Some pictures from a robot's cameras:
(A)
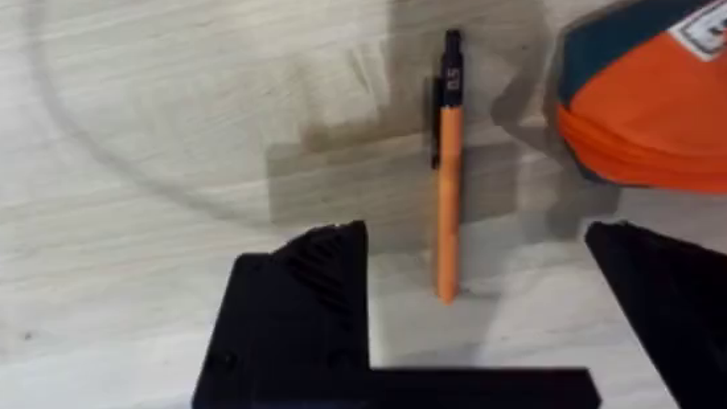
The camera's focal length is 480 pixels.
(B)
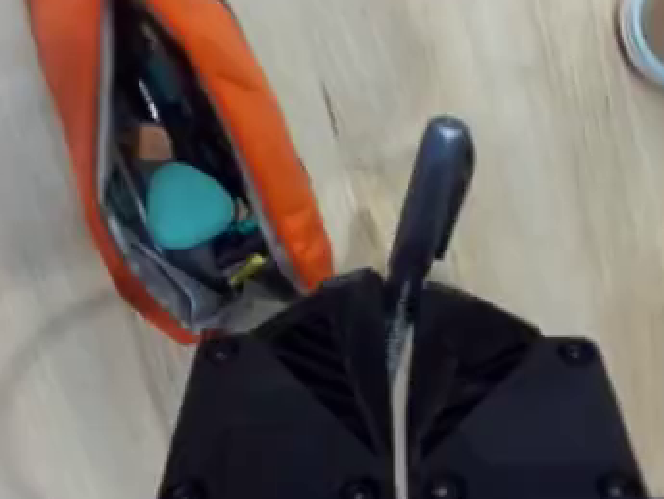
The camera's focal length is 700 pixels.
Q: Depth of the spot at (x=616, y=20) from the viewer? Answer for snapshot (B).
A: Approximately 0.420 metres.
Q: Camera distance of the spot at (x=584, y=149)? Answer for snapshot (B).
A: 0.420 metres.
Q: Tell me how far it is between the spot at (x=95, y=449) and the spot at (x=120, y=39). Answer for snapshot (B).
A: That's roughly 0.208 metres.
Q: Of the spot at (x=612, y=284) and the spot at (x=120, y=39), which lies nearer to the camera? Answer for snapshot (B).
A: The spot at (x=120, y=39) is nearer the lens.
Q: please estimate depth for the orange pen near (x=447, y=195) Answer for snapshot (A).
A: 0.238 metres, roughly.
